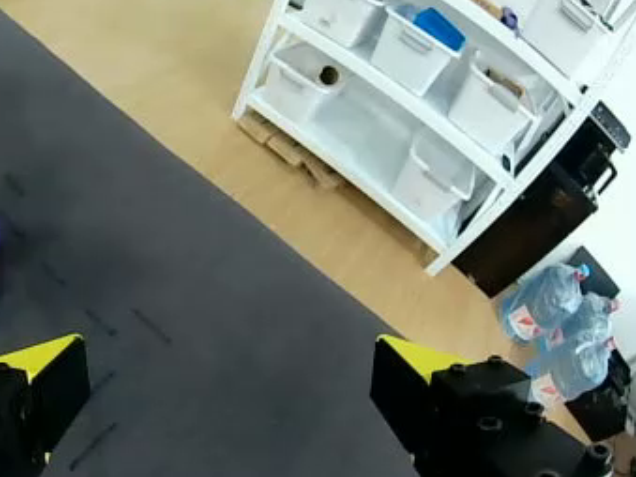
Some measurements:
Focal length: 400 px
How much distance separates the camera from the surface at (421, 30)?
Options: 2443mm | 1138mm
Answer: 1138mm
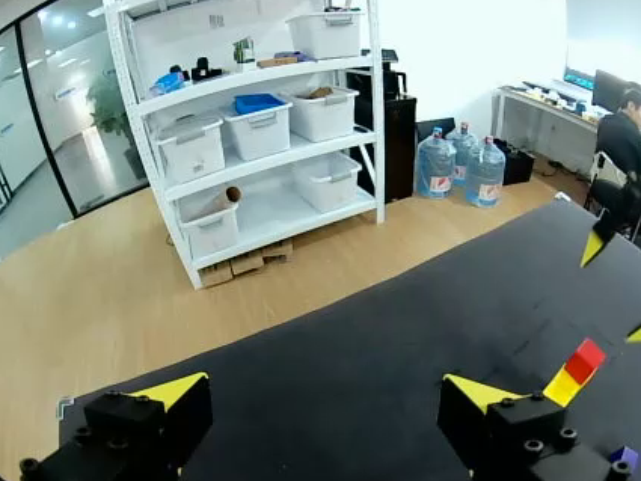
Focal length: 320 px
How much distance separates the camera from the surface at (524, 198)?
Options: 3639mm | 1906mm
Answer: 1906mm
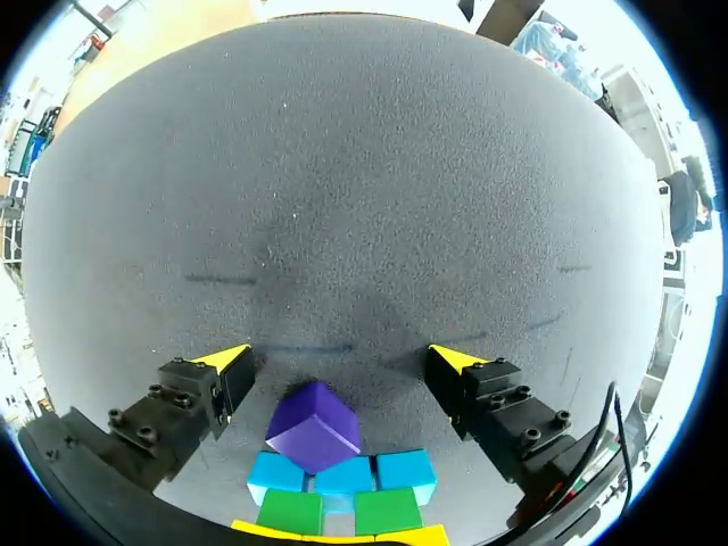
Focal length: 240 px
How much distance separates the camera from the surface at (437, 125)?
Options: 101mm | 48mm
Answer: 101mm
